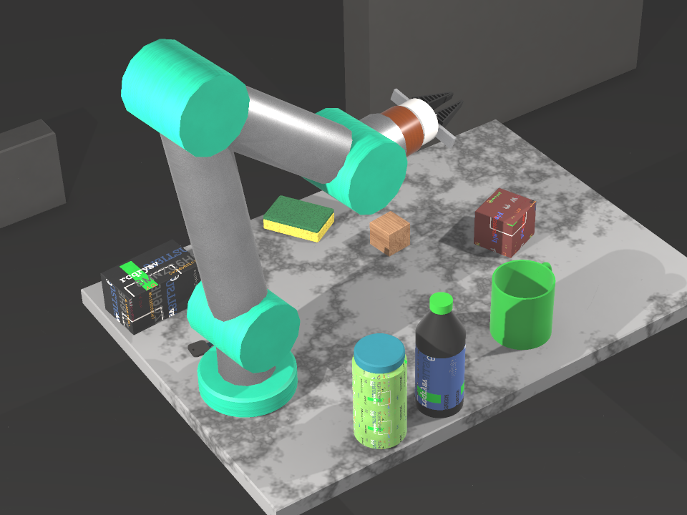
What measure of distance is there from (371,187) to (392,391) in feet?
0.864

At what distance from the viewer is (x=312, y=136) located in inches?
80.15

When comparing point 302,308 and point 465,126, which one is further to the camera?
point 465,126

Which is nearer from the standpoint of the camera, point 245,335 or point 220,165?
point 220,165

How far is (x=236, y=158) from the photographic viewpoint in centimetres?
424.6

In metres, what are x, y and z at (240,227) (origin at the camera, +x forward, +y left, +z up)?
(2.042, 0.128, 0.038)

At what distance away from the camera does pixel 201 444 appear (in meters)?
3.428

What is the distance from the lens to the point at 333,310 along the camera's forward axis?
7.837 feet

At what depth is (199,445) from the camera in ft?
11.235

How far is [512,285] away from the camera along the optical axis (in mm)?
2348

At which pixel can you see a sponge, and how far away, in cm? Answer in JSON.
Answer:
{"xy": [298, 218], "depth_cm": 252.4}

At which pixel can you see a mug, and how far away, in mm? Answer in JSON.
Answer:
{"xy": [522, 304], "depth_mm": 2261}

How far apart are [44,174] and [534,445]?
1412 millimetres

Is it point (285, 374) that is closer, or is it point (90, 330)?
point (285, 374)

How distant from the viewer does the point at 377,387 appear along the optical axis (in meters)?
2.089

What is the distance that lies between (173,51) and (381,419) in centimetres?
55.4

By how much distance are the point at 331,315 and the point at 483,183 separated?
1.317 feet

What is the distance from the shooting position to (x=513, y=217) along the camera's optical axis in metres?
2.452

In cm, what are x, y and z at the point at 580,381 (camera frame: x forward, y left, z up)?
(355.5, -51.1, -26.8)
